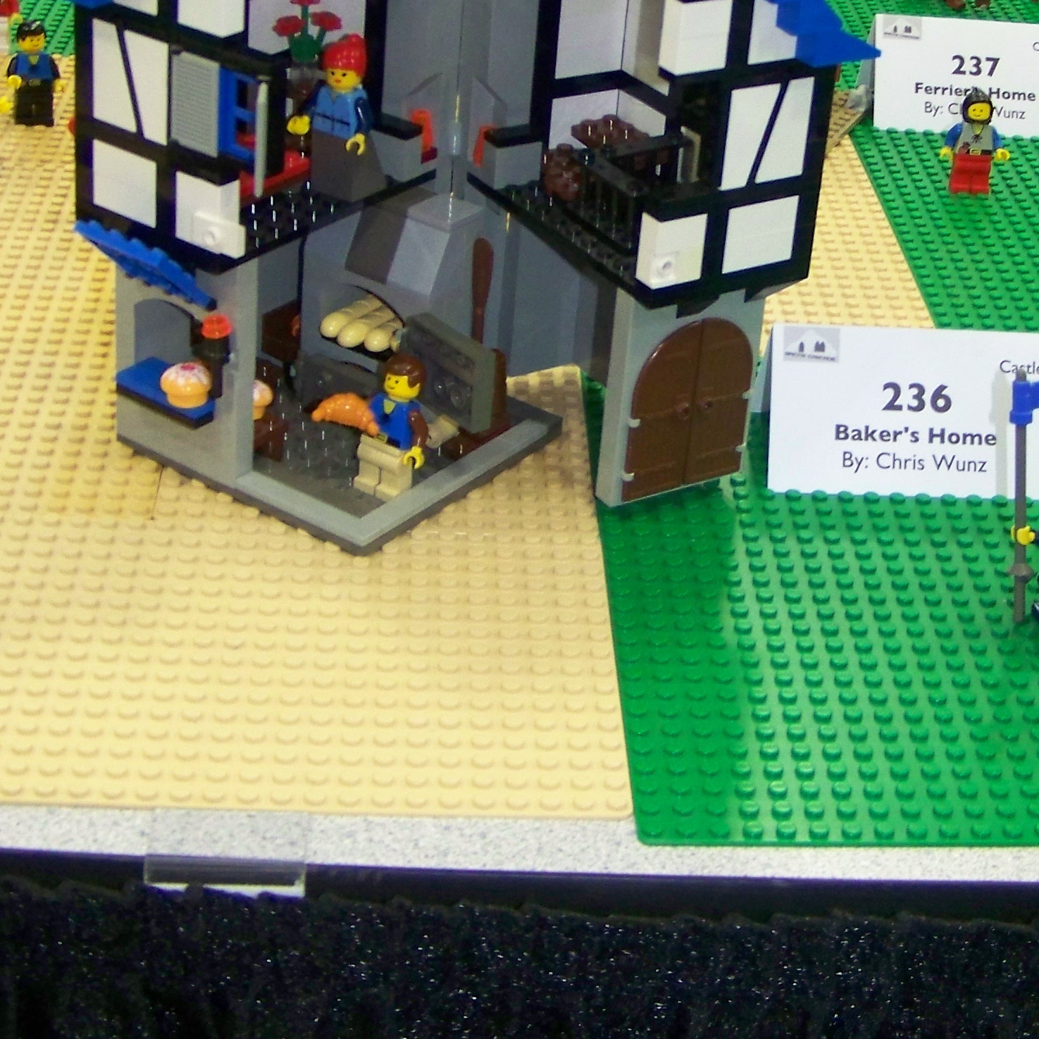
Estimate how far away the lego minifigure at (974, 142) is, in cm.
91.3
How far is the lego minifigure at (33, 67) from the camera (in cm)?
89.6
